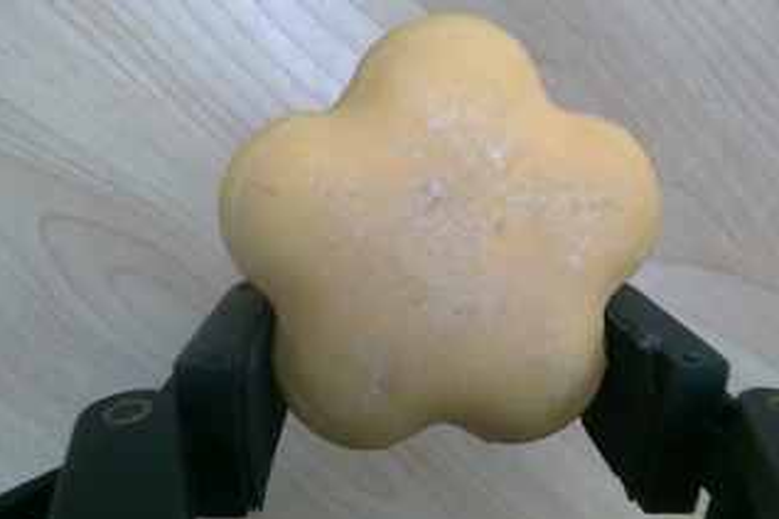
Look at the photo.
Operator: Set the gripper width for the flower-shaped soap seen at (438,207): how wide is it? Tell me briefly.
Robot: Probably around 5.9 cm.
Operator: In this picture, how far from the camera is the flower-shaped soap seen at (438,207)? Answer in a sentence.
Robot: Its depth is about 6.7 cm.
